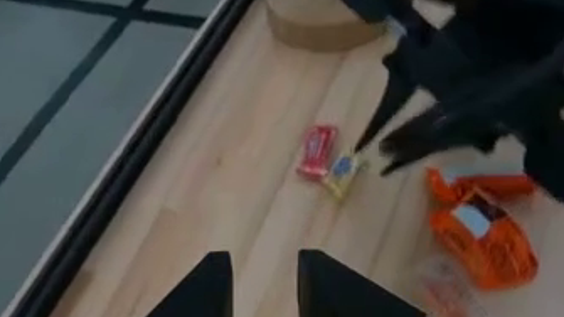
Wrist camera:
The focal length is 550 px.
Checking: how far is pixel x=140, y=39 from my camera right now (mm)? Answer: 2027
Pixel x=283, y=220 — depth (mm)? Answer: 455
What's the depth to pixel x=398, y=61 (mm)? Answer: 350
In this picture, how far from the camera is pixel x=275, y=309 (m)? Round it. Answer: 0.41
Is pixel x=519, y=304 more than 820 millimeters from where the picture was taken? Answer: nope
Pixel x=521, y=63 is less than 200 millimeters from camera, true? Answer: nope
